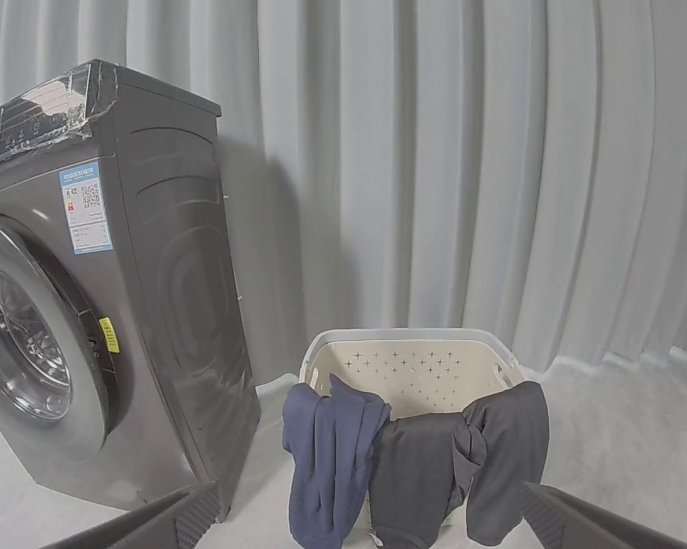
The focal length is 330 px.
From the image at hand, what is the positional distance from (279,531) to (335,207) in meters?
0.828

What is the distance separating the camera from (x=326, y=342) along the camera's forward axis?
666 mm

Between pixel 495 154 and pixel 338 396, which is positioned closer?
pixel 338 396

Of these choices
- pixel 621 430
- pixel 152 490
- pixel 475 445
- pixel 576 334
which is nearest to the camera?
pixel 475 445

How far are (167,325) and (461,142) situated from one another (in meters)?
0.783

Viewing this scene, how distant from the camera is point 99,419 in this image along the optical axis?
0.393 metres

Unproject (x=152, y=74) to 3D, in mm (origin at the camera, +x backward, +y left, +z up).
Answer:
(-749, 505, 545)

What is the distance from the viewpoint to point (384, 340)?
0.674 metres

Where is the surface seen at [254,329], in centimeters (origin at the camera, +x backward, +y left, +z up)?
(-97.5, 27.4, -16.3)

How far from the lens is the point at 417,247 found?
3.153ft

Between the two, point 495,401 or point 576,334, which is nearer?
point 495,401

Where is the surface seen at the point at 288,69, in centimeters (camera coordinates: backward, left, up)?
(-76.9, 14.1, 52.0)

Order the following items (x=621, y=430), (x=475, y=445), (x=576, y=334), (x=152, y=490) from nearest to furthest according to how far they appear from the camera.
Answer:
(x=475, y=445)
(x=152, y=490)
(x=621, y=430)
(x=576, y=334)

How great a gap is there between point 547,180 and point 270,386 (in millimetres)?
1106

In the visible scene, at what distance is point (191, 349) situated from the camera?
1.776 ft

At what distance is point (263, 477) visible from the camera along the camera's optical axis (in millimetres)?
696

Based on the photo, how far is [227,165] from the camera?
82.6 centimetres

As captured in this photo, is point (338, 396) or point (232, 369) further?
point (232, 369)

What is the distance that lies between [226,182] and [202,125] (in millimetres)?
230

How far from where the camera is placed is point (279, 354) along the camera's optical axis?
41.74 inches

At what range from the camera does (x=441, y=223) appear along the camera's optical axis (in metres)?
0.893

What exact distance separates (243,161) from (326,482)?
78.8 cm

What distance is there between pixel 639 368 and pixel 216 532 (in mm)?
1573
